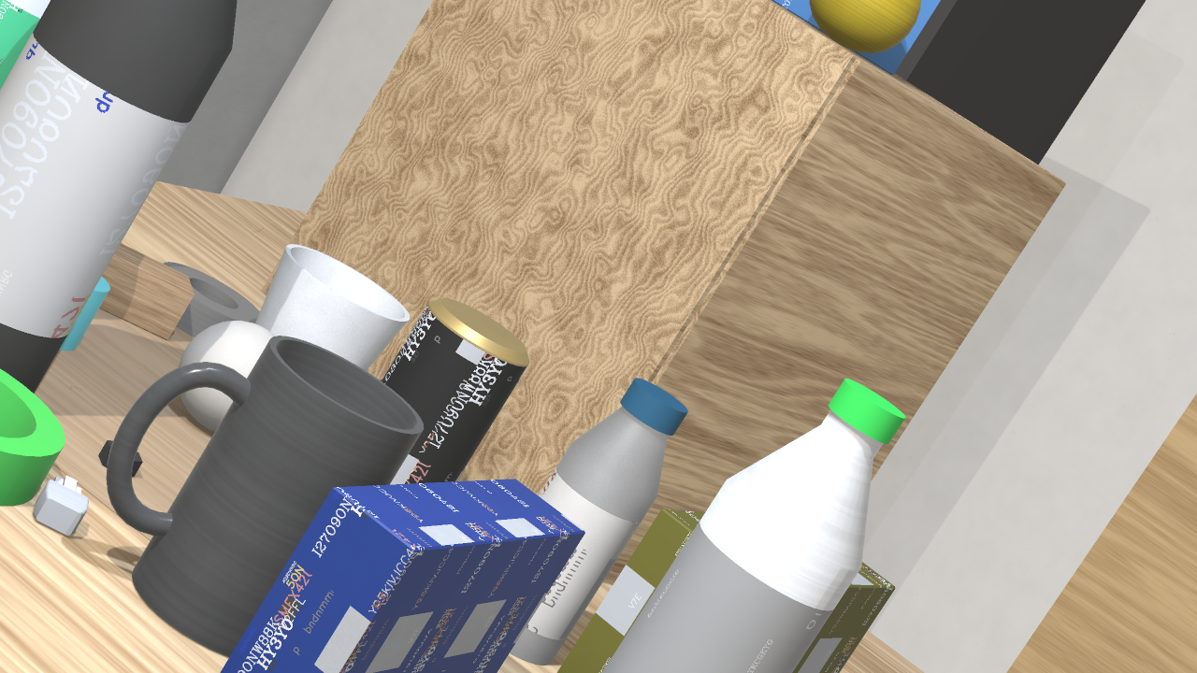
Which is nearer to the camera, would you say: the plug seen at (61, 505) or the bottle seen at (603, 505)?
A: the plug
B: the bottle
A
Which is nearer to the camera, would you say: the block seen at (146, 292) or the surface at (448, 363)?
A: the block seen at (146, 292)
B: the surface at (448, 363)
B
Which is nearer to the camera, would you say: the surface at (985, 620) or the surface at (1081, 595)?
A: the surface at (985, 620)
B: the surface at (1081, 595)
B
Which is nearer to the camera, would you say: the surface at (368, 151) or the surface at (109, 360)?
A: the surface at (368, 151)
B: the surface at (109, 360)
B
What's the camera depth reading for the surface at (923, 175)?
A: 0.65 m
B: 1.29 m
B
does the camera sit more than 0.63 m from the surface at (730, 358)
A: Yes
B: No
A
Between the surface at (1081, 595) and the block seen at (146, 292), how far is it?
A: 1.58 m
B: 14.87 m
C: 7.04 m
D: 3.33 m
A
